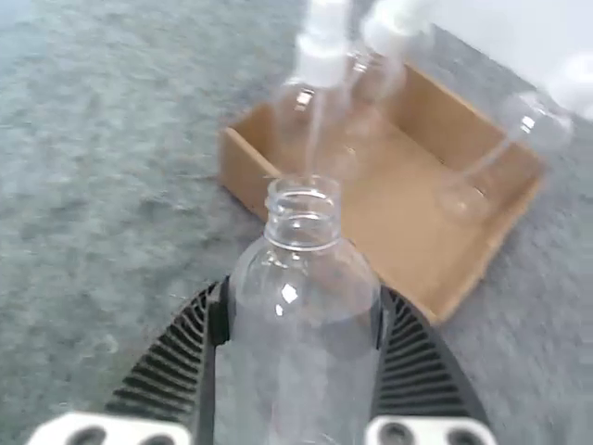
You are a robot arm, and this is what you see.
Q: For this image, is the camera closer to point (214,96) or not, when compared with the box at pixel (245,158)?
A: no
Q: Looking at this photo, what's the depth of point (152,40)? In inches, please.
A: 14.9 inches
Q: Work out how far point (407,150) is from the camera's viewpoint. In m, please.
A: 0.358 metres
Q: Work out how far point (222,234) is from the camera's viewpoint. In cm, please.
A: 28.5 centimetres
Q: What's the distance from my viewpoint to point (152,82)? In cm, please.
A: 34.8 centimetres
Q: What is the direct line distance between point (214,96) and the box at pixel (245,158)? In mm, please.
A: 121 millimetres
